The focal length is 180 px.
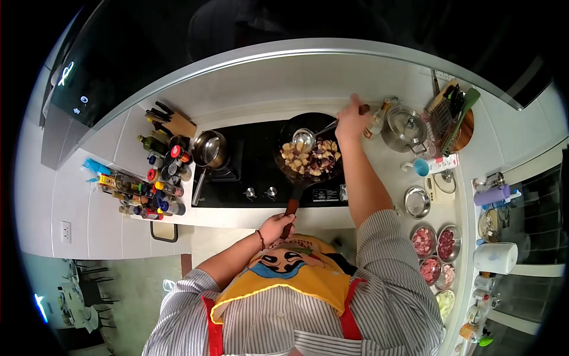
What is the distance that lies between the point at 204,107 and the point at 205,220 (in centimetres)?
71.2

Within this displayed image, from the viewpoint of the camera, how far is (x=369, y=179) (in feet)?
1.328

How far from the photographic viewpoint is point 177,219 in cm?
87.8

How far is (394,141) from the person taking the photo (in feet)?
2.569

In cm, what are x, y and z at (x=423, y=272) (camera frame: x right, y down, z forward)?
(59.9, 38.5, 64.3)

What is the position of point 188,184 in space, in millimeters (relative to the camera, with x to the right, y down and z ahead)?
(-578, -35, 869)

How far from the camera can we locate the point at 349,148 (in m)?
0.428

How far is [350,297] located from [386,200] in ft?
0.839

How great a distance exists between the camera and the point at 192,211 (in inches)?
32.84

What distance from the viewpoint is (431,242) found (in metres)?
0.670

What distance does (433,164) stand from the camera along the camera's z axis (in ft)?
2.301

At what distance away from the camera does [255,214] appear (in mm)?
774

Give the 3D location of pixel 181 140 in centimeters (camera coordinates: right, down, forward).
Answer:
(-66.6, -29.0, 89.1)

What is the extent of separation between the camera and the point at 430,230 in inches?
26.86

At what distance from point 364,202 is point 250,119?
73.3 cm
